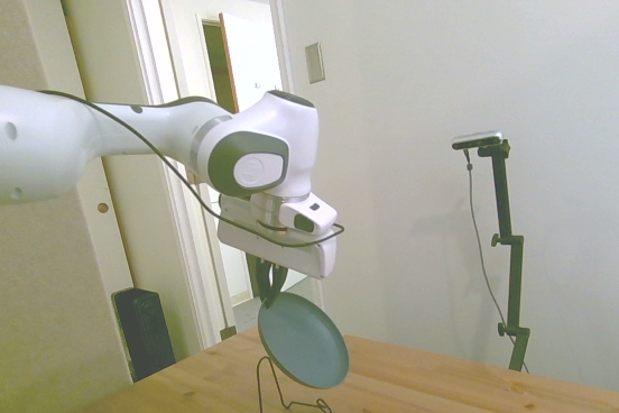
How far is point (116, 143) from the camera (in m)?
0.541
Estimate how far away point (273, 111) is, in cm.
55.8
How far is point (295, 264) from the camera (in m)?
0.688
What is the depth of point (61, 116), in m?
0.411
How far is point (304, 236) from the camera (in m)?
0.648
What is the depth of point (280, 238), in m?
0.681
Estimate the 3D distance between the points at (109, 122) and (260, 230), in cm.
25.2
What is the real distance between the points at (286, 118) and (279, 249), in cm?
20.5
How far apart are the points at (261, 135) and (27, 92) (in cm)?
23.7
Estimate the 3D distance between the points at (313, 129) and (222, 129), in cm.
12.5
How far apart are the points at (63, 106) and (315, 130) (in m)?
0.295
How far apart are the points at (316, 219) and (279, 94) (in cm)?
17.2
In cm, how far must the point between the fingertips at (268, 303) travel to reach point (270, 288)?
4.2
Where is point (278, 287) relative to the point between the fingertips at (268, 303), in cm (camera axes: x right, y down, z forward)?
2.1, -2.9, -2.9
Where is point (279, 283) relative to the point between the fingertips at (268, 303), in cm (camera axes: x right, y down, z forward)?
2.4, -3.6, -3.7
